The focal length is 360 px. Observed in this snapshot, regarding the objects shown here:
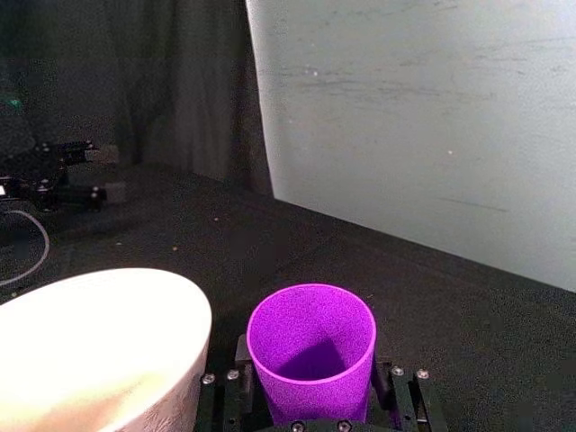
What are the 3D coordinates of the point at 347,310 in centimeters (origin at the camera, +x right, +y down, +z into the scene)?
(2.7, 4.2, 15.8)

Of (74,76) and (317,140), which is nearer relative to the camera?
(74,76)

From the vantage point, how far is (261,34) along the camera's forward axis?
0.880 meters

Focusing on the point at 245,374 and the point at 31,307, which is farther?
the point at 31,307

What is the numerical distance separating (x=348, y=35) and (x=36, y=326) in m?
0.717

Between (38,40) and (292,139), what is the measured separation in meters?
0.564

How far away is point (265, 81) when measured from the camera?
3.027 feet

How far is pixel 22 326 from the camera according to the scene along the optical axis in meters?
0.203

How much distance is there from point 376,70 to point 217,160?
0.455m

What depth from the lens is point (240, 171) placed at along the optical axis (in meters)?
0.927

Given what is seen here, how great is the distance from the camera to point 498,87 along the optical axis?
0.559 meters

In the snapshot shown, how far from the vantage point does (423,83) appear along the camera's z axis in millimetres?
637

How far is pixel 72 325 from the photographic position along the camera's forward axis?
0.222 metres

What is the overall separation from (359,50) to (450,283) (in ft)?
1.779

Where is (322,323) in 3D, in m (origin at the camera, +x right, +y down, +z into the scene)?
(0.017, 0.050, 0.166)

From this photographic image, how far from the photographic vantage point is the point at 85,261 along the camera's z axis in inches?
16.25

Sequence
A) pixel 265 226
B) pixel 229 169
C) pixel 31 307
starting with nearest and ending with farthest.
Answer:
pixel 31 307, pixel 265 226, pixel 229 169

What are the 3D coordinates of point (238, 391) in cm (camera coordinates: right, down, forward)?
(-1.8, 6.6, 13.4)

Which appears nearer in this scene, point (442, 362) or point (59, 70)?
point (442, 362)

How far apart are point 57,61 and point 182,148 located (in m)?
0.310

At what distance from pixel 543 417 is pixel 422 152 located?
0.536m

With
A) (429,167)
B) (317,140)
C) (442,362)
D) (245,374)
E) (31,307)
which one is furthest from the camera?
(317,140)

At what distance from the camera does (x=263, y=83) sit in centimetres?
93.2
